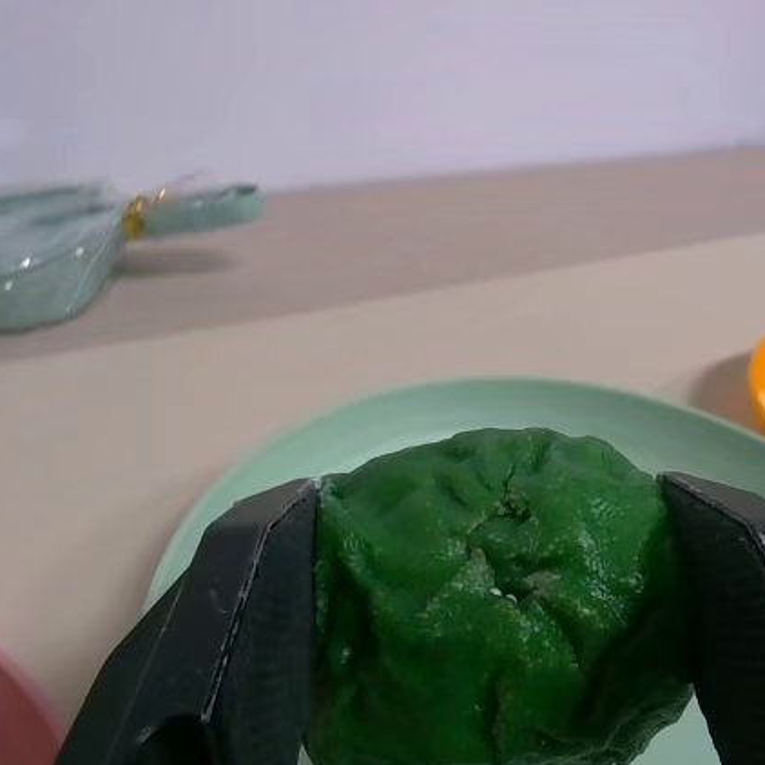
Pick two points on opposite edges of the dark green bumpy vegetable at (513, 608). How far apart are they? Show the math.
Actual size: about 4.6 cm
Endpoints: (317, 626), (681, 594)
Size in the image = sqrt((681 - 317)^2 + (626 - 594)^2) = 365 px
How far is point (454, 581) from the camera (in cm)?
8.3
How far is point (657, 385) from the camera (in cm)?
29.9
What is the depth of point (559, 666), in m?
0.081
